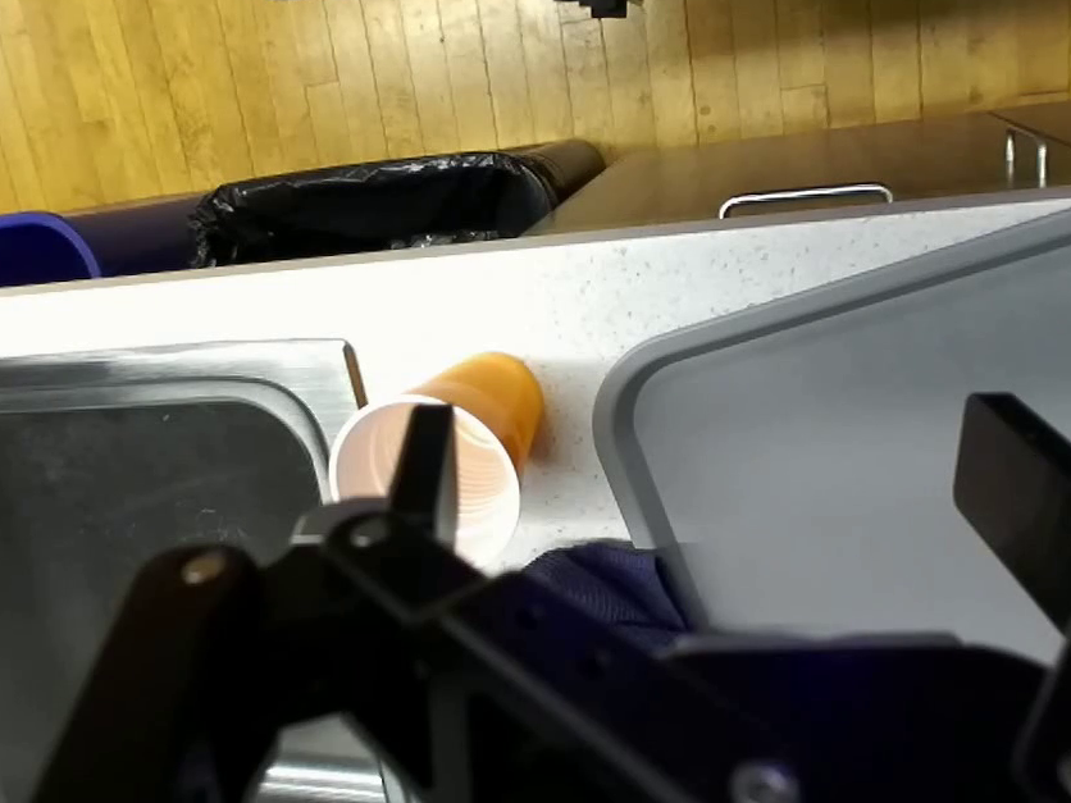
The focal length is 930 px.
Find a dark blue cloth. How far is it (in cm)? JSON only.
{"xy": [606, 574], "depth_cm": 52.1}
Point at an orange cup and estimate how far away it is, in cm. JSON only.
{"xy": [492, 391], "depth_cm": 47.4}
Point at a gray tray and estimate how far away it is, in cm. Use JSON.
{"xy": [776, 416], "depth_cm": 49.9}
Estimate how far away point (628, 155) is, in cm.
133.7
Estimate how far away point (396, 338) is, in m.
0.545
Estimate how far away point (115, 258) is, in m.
1.035
